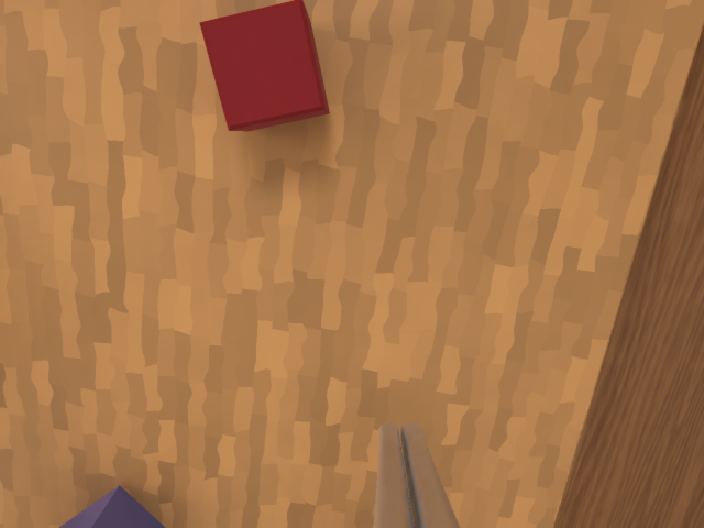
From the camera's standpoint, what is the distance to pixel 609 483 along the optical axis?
4.194 feet

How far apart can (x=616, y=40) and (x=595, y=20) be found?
0.013 metres

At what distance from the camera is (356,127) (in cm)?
20.6

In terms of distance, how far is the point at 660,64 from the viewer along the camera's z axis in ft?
0.652

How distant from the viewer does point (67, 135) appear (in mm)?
207

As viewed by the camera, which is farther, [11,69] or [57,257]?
[57,257]

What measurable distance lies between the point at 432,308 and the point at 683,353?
1261mm

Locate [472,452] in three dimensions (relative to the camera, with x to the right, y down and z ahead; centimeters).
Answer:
(6.8, 10.6, 25.4)

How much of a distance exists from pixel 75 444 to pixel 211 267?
5.28 inches

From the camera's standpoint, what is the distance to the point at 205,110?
8.03 inches

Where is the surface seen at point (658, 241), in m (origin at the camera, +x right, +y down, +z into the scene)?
(0.737, -0.054, 1.085)

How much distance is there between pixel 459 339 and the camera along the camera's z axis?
0.235 metres

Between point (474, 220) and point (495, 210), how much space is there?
0.011 m

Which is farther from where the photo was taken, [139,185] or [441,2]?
[139,185]

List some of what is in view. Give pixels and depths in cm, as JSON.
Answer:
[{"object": "block", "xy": [266, 66], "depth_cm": 16.4}]

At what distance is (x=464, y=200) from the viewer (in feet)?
0.706

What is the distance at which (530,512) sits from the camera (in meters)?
0.266
